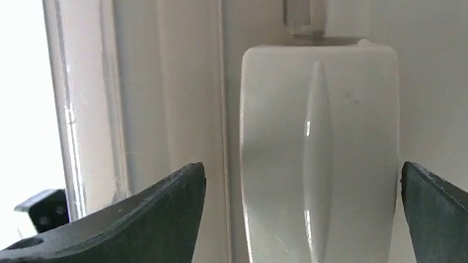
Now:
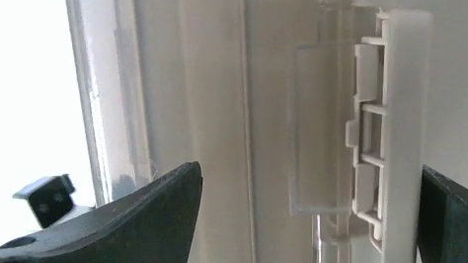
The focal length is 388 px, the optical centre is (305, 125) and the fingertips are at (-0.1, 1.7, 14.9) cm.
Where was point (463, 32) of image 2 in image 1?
[440, 61]
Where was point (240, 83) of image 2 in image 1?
[221, 106]
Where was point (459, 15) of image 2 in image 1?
[436, 44]
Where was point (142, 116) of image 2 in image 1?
[121, 136]
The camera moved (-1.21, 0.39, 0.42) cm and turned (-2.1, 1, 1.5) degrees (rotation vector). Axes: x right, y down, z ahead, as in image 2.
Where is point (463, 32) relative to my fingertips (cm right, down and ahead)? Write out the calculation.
Same point in image 1: (440, 61)
Lens distortion: small
Without the rotation = (440, 61) rotated by (2.1, -1, -1.5) degrees = (431, 43)
Shift in x = 431 − 463 = -32 px
Pixels from centre = 431 − 305 = 126 px
Depth = (focal length × move right − pixels from centre × move ahead) / shift = (388 × (-1.21) − 126 × 0.42) / (-32) = (-469.48 − 52.92) / (-32) = -522.4 / (-32) = 16.3 cm
Right of the camera = (x − centre x) × depth / focal length = (463 − 305) × 16.3 / 388 = 6.6 cm
Down from the camera = (y − centre y) × depth / focal length = (32 − 125) × 16.3 / 388 = -3.9 cm
From the fingertips = (right, down, depth) − fingertips = (6.6, -3.9, 16.3) − (-0.1, 1.7, 14.9) = (6.7, -5.6, 1.4) cm
If I closed now, would that point be between the fingertips? no
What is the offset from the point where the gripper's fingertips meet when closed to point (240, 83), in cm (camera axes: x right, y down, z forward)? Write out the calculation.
Same point in image 1: (221, 106)
Lens distortion: small
Without the rotation = (221, 106) rotated by (2.1, -1, -1.5) degrees = (213, 94)
Shift in x = 213 − 240 = -27 px
Pixels from centre = 213 − 305 = -92 px
Depth = (focal length × move right − pixels from centre × move ahead) / shift = (388 × (-1.21) − (-92) × 0.42) / (-27) = (-469.48 − (-38.64)) / (-27) = -430.84 / (-27) = 16.0 cm
Right of the camera = (x − centre x) × depth / focal length = (240 − 305) × 16.0 / 388 = -2.7 cm
Down from the camera = (y − centre y) × depth / focal length = (83 − 125) × 16.0 / 388 = -1.7 cm
From the fingertips = (right, down, depth) − fingertips = (-2.7, -1.7, 16.0) − (-0.1, 1.7, 14.9) = (-2.6, -3.4, 1.1) cm
If I closed now, would that point be between the fingertips? no
